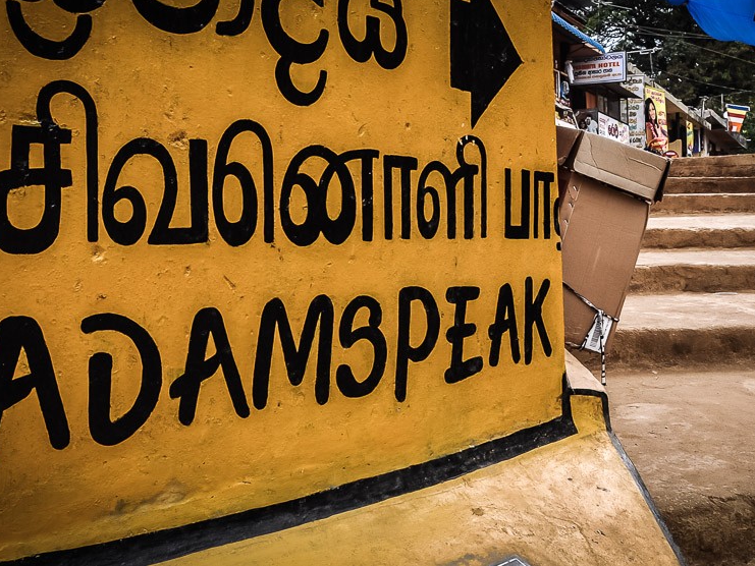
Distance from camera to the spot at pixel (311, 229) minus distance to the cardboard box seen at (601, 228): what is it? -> -0.64 metres
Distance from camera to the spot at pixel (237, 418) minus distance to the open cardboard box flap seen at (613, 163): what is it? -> -0.65 metres
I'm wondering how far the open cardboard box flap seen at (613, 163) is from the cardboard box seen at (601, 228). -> 0.24 metres
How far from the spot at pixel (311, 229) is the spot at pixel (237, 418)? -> 0.56 metres
